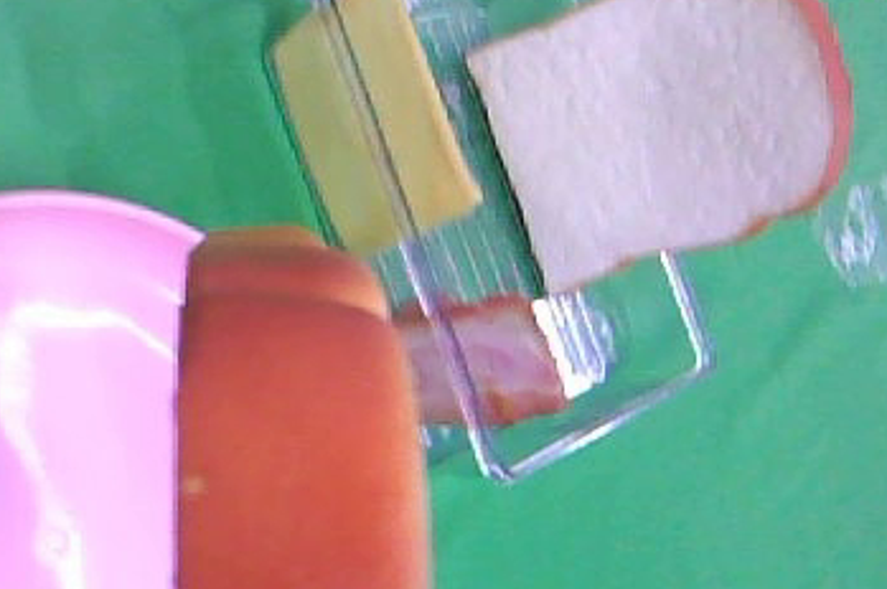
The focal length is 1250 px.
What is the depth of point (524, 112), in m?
0.496
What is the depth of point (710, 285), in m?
0.585
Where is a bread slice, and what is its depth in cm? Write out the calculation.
Position in the image: (672, 118)
Endpoints: (509, 173), (839, 56)
Apparent size = √((839 - 509)² + (173 - 56)²) = 350 px
Real size ≈ 12.7 cm
Depth = focal length × real size / apparent size = 1250 × 12.7 / 350 = 45.4 cm
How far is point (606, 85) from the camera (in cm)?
47.3
